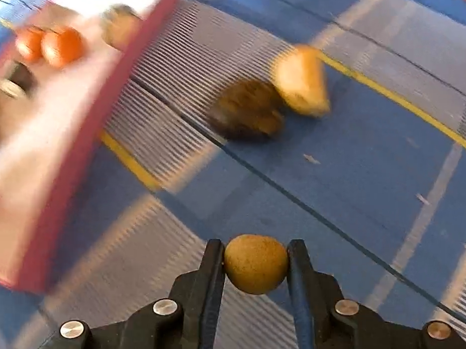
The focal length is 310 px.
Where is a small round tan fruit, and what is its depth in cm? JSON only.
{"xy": [255, 265], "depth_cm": 10.4}
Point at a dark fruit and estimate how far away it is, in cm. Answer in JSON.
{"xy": [247, 115], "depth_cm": 17.8}
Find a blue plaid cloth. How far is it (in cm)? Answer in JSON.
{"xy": [438, 177], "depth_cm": 17.5}
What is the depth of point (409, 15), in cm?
25.6
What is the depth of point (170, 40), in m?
0.247
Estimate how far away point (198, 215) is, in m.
0.172
